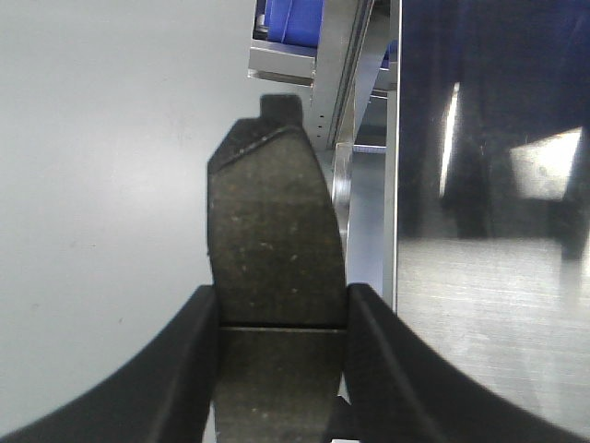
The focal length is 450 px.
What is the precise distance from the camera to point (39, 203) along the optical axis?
114.0cm

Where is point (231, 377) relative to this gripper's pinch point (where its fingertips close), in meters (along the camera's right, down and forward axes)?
(-0.014, 0.016, 0.001)

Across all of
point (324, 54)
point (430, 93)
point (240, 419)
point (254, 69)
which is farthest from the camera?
point (254, 69)

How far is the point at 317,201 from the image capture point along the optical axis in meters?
0.115

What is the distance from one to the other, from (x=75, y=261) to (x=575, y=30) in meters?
1.075

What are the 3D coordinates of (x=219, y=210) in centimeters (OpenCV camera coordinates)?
(-1.6, 0.2, 11.4)

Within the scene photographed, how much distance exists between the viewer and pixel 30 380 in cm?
103.3

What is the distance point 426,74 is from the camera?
360 millimetres

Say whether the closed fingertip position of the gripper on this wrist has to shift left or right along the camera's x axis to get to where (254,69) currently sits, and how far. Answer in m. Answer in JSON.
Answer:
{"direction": "left", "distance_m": 0.059}

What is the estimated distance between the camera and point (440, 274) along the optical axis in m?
0.314

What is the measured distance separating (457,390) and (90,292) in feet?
3.729

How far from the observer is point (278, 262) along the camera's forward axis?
11.6 centimetres

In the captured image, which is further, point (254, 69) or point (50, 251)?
point (50, 251)

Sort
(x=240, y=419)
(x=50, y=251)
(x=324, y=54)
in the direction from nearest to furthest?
(x=240, y=419), (x=324, y=54), (x=50, y=251)

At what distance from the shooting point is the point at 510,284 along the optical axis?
31.3 cm

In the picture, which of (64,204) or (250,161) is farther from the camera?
(64,204)

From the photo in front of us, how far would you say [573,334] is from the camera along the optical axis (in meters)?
0.305

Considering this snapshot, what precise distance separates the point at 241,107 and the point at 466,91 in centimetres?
90.8

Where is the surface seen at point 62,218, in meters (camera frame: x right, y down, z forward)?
(-0.546, 0.039, 1.130)

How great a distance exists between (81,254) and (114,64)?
0.521 metres

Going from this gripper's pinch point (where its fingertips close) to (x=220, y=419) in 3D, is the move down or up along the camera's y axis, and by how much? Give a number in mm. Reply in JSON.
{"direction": "down", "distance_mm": 31}

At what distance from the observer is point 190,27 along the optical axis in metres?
1.281

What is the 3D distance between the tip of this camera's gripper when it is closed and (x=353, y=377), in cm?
2.3

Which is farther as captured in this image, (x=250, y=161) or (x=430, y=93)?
(x=430, y=93)

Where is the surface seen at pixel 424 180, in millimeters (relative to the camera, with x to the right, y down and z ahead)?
(103, -16, 334)

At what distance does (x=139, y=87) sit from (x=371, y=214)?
700 millimetres

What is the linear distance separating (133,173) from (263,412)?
3.646 feet
